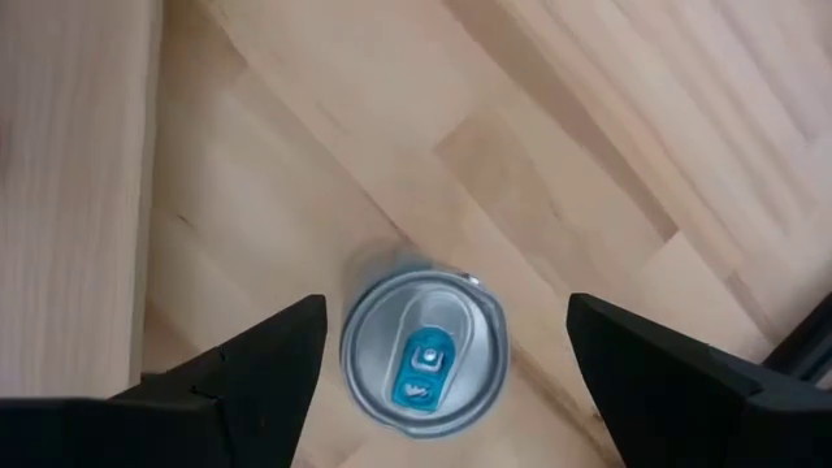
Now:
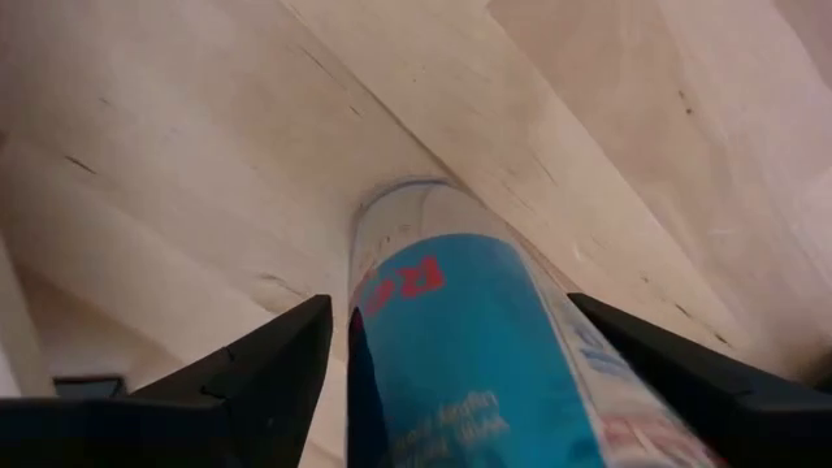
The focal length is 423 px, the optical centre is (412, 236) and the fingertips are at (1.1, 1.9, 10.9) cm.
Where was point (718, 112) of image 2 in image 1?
[573, 218]
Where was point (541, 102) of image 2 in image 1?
[464, 202]
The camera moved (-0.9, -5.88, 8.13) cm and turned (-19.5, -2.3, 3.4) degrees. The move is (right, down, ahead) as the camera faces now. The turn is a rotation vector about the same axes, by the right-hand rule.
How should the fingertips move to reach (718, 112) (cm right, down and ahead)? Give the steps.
In image 1: (573, 218)
Lens distortion: small
Without the rotation = (573, 218) rotated by (19.5, 2.3, -3.4) degrees = (601, 53)
Disparity in x = 601 - 718 = -117 px
Pixels from centre = 601 - 412 = 189 px
Depth = (focal length * move right - pixels from centre * move ahead) / disparity = (423 * (-0.9) - 189 * 8.13) / (-117) = (-380.7 - 1536.57) / (-117) = -1917.27 / (-117) = 16.4 cm
Right of the camera ≈ 12.0 cm
Down from the camera ≈ -4.9 cm
Offset = (right, down, depth) - fingertips = (12.0, -4.9, 16.4) - (1.1, 1.9, 10.9) = (10.9, -6.8, 5.5) cm
Would the fingertips close on that exact spot? no
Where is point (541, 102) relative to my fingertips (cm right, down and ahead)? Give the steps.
In image 1: (464, 202)
Lens distortion: small
Without the rotation = (464, 202) rotated by (19.5, 2.3, -3.4) degrees = (480, 42)
Disparity in x = 480 - 541 = -61 px
Pixels from centre = 480 - 412 = 68 px
Depth = (focal length * move right - pixels from centre * move ahead) / disparity = (423 * (-0.9) - 68 * 8.13) / (-61) = (-380.7 - 552.84) / (-61) = -933.54 / (-61) = 15.3 cm
Right of the camera = (x - centre x) * depth / focal length = (541 - 412) * 15.3 / 423 = 4.7 cm
Down from the camera = (y - centre y) * depth / focal length = (102 - 236) * 15.3 / 423 = -4.8 cm
Offset = (right, down, depth) - fingertips = (4.7, -4.8, 15.3) - (1.1, 1.9, 10.9) = (3.6, -6.7, 4.4) cm
Would the fingertips close on that exact spot? no
